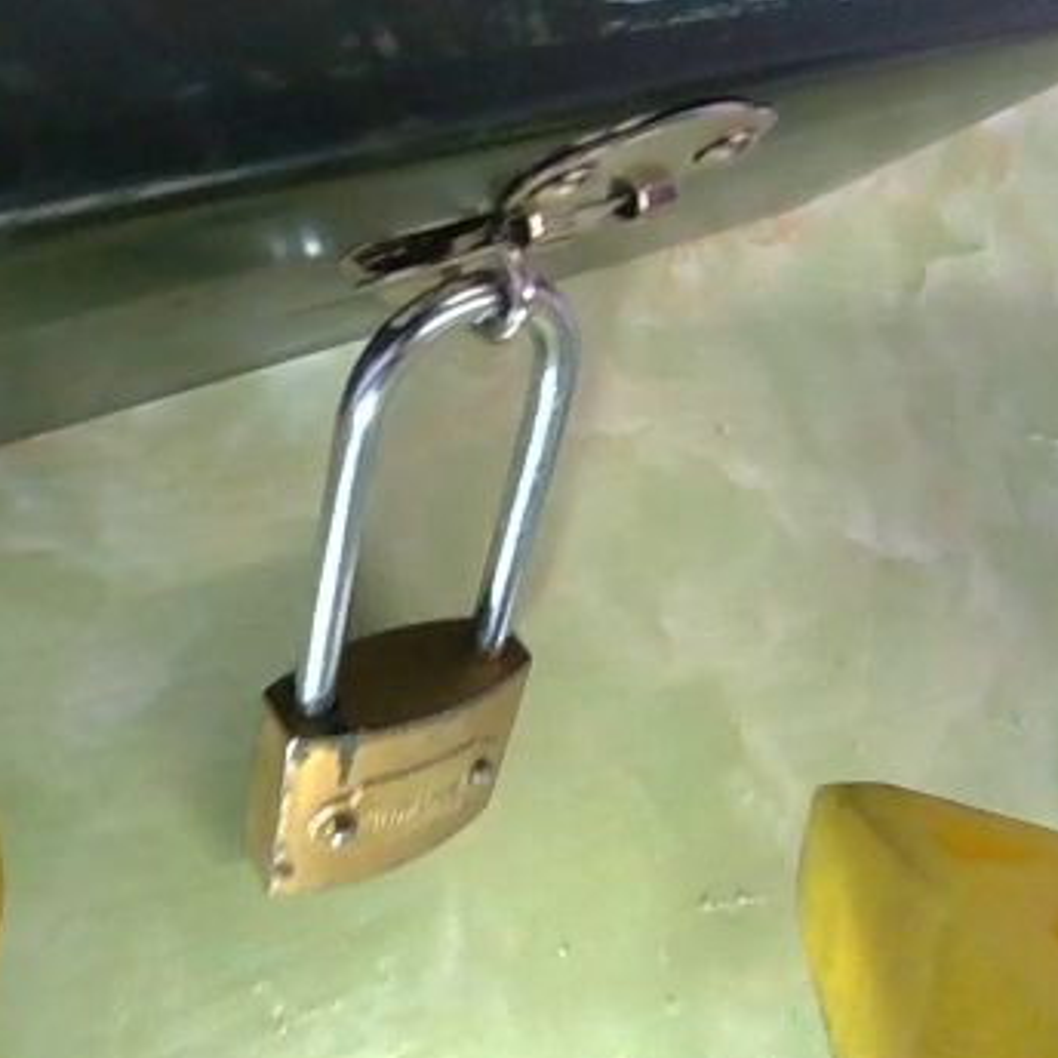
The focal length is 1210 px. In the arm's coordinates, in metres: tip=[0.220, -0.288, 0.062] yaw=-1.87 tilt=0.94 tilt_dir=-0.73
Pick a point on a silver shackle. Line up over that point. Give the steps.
Silver shackle: pixel (512, 299)
Spot straight below the gripper: (250, 767)
Gap right in the picture ≈ 0.003 m
Gap up in the picture ≈ 0.037 m
Picture right, in the arm's axes = (cos(yaw), sin(yaw)) = (cos(-1.87), sin(-1.87)) = (-0.295, -0.956)
Picture up, in the arm's axes = (-sin(yaw), cos(yaw)) = (0.956, -0.295)
Move = gap right · picture right + gap up · picture up = 0.003 · (-0.295, -0.956) + 0.037 · (0.956, -0.295) = (0.034, -0.014) m
Target = tip + move = (0.220, -0.288) + (0.034, -0.014) = (0.254, -0.302) m
Distance to move = √(0.034² + (-0.014)²) = 0.037 m
Lined up to begin with (within 0.02 m)? 0.037 ≥ 0.02, so no
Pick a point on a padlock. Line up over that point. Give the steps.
Padlock: pixel (379, 745)
Spot straight below the gripper: (250, 767)
Gap right in the picture ≈ 0.011 m
Gap up in the picture ≈ 0.002 m
Picture right, in the arm's axes = (cos(yaw), sin(yaw)) = (cos(-1.87), sin(-1.87)) = (-0.295, -0.956)
Picture up, in the arm's axes = (-sin(yaw), cos(yaw)) = (0.956, -0.295)
Move = gap right · picture right + gap up · picture up = 0.011 · (-0.295, -0.956) + 0.002 · (0.956, -0.295) = (-0.001, -0.011) m
Target = tip + move = (0.220, -0.288) + (-0.001, -0.011) = (0.219, -0.299) m
Distance to move = √((-0.001)² + (-0.011)²) = 0.011 m
Lined up to begin with (within 0.02 m)? 0.011 < 0.02, so yes
